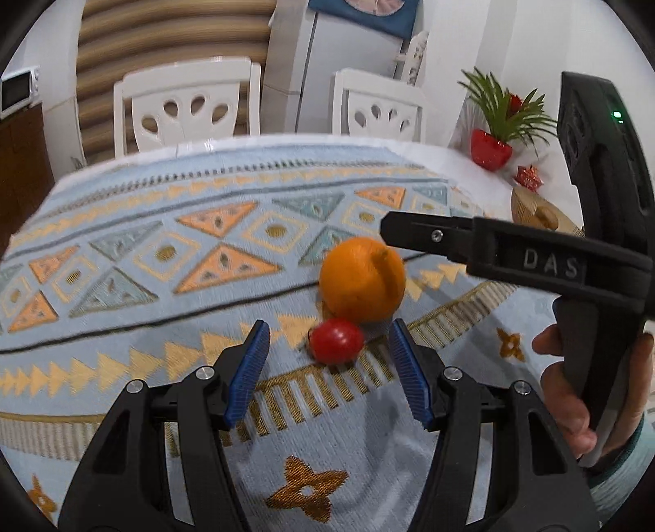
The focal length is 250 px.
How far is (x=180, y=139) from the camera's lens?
464 mm

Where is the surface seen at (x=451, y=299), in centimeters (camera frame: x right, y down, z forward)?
(11.1, 3.3, 20.7)

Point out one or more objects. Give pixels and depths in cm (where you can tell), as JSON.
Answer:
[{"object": "small red tomato", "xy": [336, 347], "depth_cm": 13.6}, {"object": "straw plate", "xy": [532, 208]}, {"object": "patterned table runner", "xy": [122, 253], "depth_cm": 16.7}, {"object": "orange", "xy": [362, 280], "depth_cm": 14.6}]

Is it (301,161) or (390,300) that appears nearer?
(390,300)

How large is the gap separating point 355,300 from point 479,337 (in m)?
0.12

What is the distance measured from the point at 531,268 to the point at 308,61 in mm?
1151

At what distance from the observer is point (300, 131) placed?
3.467 ft

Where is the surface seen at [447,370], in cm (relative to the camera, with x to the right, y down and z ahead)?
(4.2, 3.8, 7.6)

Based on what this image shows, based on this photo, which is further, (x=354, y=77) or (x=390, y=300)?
(x=354, y=77)

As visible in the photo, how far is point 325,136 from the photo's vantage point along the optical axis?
1.662ft

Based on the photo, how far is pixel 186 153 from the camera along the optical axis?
1.143 feet

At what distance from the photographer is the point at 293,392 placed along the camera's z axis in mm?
130

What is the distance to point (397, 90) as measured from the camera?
622mm

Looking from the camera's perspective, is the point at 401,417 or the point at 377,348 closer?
the point at 401,417

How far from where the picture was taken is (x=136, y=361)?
116 mm

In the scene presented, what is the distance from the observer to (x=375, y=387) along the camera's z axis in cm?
14.0

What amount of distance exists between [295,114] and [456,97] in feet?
2.25
